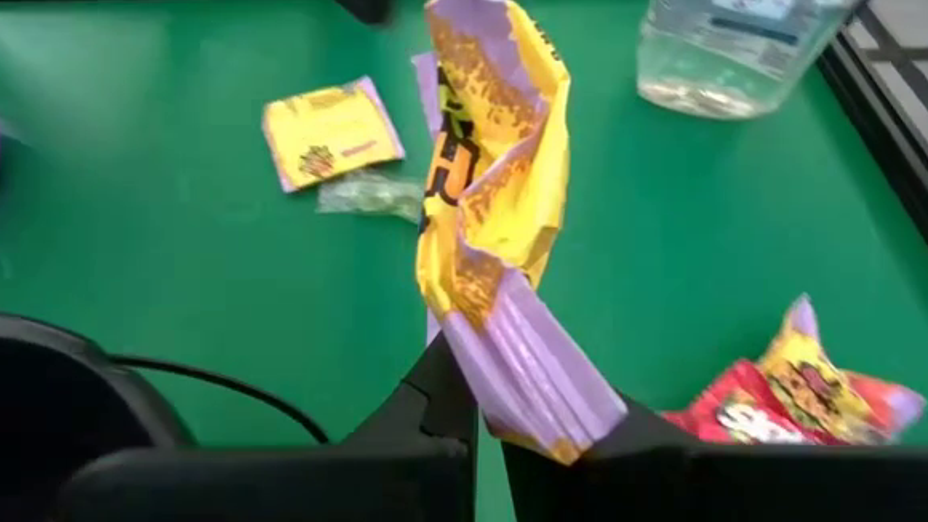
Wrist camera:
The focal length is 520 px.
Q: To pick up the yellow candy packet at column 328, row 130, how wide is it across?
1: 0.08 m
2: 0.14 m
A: 1: 0.08 m
